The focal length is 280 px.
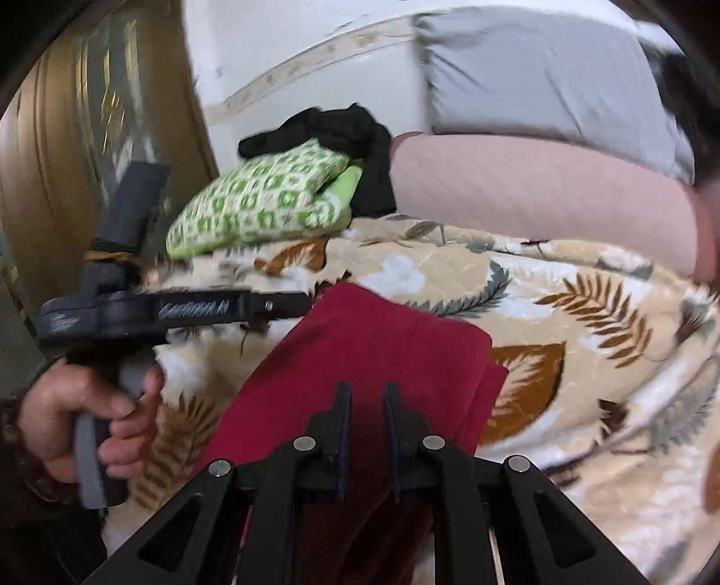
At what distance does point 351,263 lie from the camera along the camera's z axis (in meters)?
0.438

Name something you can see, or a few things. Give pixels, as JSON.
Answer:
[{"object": "wooden panel", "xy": [68, 158]}]

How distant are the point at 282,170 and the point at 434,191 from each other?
0.291 m

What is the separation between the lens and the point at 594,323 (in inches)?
9.73

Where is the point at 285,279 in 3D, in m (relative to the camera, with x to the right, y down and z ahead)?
(-0.126, -0.066, 0.438)

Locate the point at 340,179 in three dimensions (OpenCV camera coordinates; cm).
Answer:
(-4.6, -29.9, 54.2)

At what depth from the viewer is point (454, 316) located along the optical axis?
0.319 m

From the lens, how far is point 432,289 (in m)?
0.356

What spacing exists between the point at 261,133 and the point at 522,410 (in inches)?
28.54

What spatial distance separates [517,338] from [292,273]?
0.341 meters

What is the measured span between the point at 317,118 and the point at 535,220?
20.27 inches

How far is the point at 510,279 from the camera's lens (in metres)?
0.324

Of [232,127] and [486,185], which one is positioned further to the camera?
[232,127]

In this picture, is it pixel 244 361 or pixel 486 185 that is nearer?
pixel 244 361

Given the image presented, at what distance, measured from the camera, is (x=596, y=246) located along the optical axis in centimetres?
30.8

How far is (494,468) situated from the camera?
0.069 metres

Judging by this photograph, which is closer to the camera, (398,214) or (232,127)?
(398,214)

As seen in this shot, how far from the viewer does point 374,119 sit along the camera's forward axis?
0.493 metres
